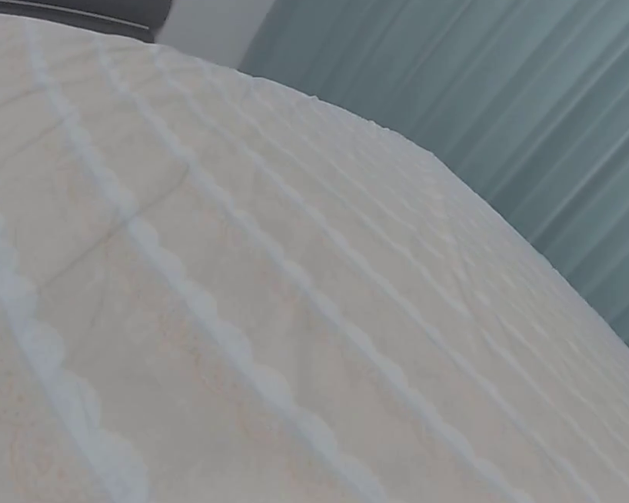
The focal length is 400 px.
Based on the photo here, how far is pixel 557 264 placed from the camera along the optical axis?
1165 mm

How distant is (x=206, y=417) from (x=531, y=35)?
1.54 m

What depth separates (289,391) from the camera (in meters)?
0.17

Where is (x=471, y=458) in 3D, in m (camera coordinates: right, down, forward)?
(0.084, 0.112, 0.187)

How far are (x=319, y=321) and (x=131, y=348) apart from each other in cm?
10.5

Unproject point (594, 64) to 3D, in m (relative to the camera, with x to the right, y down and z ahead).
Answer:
(0.834, -0.665, 1.083)

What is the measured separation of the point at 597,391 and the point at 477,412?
0.956 feet

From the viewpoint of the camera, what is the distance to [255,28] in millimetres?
2057

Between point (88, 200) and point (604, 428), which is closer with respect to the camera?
point (88, 200)

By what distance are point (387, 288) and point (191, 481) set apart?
0.21 meters

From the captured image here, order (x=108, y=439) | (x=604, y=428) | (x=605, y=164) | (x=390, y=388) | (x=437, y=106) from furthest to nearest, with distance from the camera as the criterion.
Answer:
(x=437, y=106) > (x=605, y=164) > (x=604, y=428) > (x=390, y=388) > (x=108, y=439)

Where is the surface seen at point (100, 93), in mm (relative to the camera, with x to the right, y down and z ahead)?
(-184, -140, 339)

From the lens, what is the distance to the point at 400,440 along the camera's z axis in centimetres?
17.8

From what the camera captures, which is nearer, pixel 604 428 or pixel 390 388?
pixel 390 388

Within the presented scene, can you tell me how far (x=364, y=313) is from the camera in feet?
0.85

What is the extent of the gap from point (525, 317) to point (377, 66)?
55.97 inches

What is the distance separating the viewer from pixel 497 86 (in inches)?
51.07

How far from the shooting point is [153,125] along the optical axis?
0.34 m

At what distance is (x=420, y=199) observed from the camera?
23.51 inches

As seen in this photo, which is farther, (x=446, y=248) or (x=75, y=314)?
(x=446, y=248)

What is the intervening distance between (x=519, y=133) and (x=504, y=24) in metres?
0.41

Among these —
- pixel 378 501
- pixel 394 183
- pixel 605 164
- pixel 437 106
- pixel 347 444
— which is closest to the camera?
pixel 378 501

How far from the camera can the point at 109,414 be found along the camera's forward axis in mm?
129
